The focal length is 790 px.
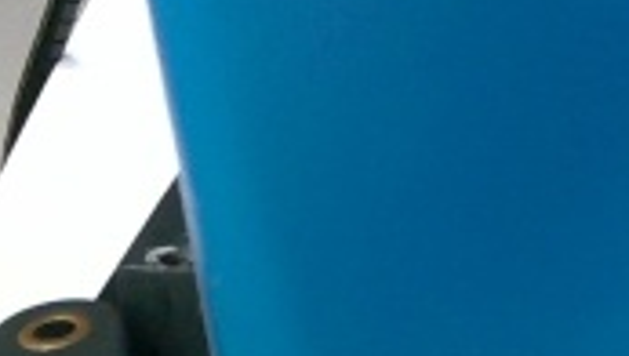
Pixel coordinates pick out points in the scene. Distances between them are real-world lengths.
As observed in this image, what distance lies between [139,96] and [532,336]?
0.865 ft

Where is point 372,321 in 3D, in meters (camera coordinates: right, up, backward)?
(0.004, -0.009, -0.053)

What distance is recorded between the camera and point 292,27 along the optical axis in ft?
0.139

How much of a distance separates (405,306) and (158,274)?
1.59 inches

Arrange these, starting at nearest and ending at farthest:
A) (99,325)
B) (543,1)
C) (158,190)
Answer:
1. (543,1)
2. (99,325)
3. (158,190)

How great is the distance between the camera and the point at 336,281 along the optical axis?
0.169ft

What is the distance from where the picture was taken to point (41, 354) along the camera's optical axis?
0.245 ft

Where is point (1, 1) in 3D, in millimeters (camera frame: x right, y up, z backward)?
(-676, 387, -1772)

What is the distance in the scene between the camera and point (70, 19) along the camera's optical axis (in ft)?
1.064

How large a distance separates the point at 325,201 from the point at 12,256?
21.0cm

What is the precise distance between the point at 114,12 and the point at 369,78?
0.324 m

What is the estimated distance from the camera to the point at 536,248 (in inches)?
1.83

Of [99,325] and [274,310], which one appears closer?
[274,310]

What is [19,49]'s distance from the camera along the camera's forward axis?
162.3 cm

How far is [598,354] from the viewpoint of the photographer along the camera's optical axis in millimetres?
50

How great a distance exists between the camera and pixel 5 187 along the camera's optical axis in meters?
0.262

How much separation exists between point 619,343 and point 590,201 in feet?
0.037

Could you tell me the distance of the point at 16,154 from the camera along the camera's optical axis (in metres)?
0.275

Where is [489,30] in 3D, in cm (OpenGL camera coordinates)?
(0.9, 0.8, -4.0)

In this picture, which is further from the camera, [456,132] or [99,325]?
[99,325]

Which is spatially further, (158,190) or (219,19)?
(158,190)

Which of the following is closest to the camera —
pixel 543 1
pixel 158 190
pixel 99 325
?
pixel 543 1
